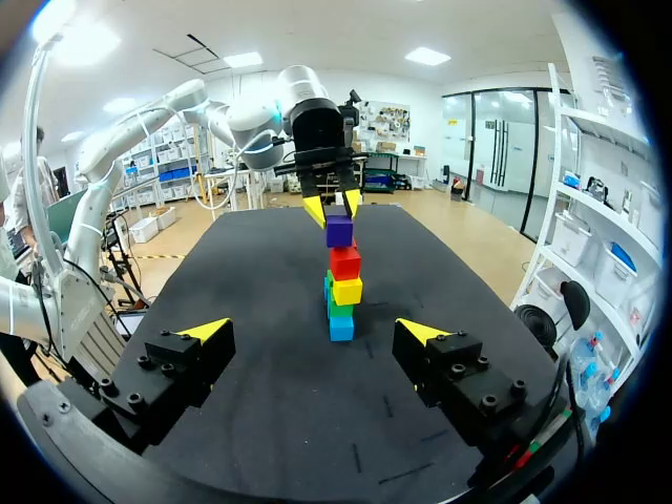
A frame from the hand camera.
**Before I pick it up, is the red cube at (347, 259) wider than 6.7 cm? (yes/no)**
no

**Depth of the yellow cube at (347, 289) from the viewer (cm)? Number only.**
26.2

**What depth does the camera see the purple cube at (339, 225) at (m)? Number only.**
0.251

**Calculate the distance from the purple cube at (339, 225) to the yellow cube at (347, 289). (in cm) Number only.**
7.7

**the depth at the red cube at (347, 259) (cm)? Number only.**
25.5

